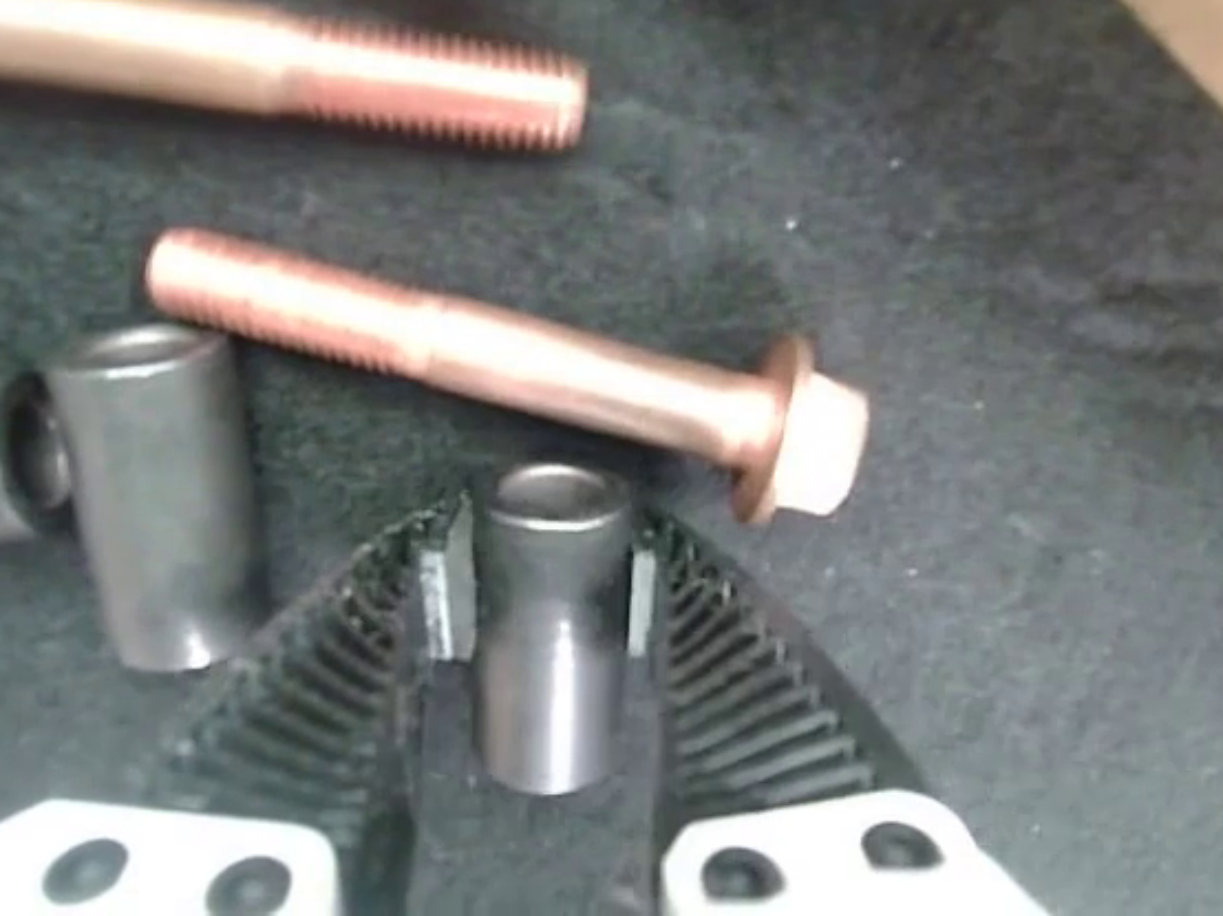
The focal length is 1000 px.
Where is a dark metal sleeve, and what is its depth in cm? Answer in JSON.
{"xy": [552, 630], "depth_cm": 11.8}
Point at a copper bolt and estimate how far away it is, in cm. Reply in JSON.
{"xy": [500, 365], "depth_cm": 12.5}
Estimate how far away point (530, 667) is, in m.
0.119
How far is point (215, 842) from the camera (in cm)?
7.5
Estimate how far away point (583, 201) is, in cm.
13.1
